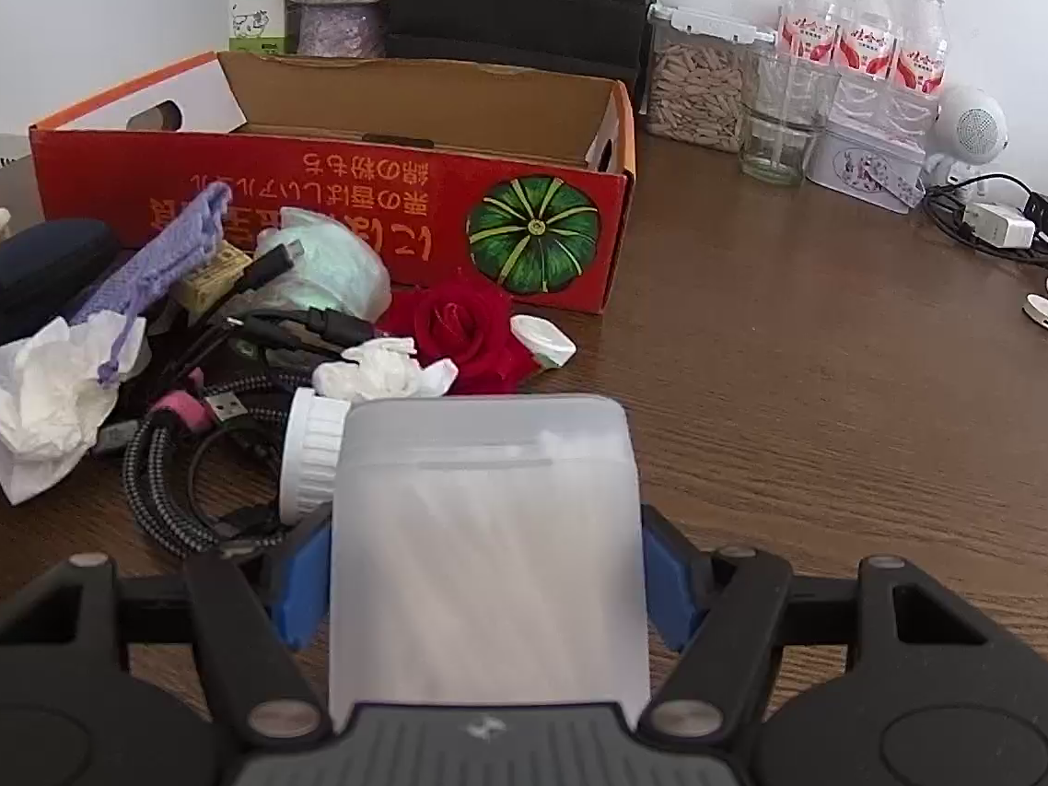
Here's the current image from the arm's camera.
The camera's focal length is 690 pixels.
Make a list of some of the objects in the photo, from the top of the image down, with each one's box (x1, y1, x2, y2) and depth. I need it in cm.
- red cardboard box: [31, 52, 635, 312], 28.9 cm
- purple cloth: [73, 182, 231, 384], 20.8 cm
- red rose: [377, 276, 537, 394], 24.5 cm
- crumpled white tissue: [312, 337, 458, 404], 21.1 cm
- black braided cable: [122, 367, 310, 558], 17.8 cm

